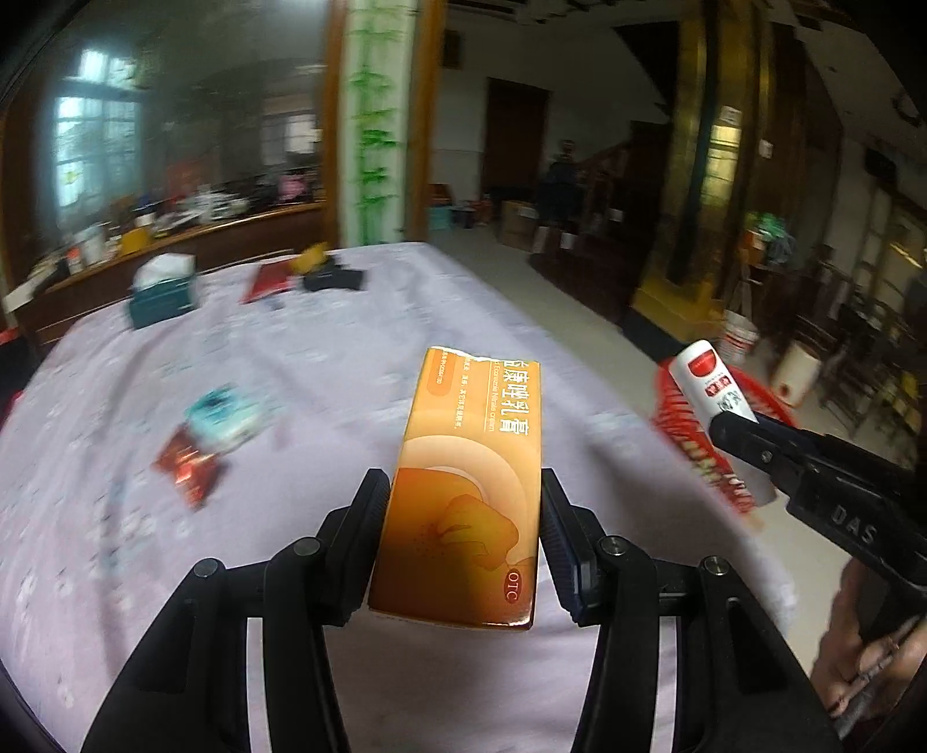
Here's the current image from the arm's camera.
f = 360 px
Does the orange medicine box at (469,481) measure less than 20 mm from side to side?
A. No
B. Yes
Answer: A
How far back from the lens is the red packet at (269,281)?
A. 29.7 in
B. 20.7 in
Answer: B
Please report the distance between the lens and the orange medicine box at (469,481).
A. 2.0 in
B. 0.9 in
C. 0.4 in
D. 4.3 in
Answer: D
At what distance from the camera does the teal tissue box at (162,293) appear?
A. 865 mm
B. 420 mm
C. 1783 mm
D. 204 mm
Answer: B
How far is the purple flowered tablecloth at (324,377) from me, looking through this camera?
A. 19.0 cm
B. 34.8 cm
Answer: B
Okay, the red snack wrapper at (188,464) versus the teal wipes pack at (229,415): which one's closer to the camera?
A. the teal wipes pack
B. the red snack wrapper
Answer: B
